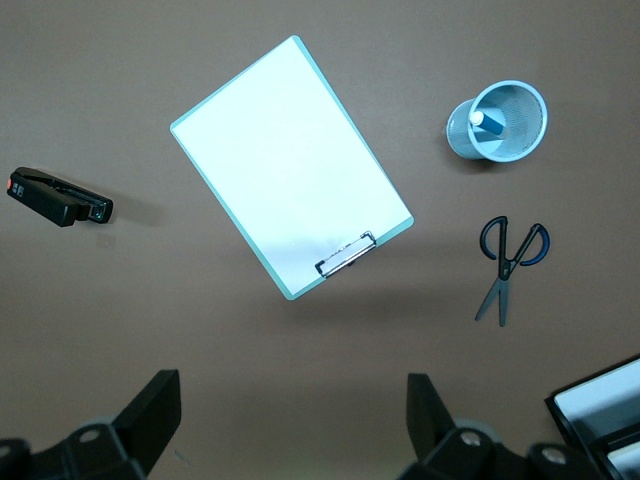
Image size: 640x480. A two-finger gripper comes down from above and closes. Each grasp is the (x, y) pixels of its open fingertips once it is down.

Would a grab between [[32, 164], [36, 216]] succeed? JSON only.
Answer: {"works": true}

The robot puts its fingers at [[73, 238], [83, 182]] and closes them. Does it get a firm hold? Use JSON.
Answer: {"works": false, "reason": "off_balance"}

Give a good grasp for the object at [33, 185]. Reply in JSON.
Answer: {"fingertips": [[35, 219], [51, 171]]}

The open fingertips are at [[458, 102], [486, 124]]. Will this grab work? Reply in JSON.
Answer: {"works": true}

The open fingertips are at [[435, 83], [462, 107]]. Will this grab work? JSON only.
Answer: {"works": false, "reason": "misses"}

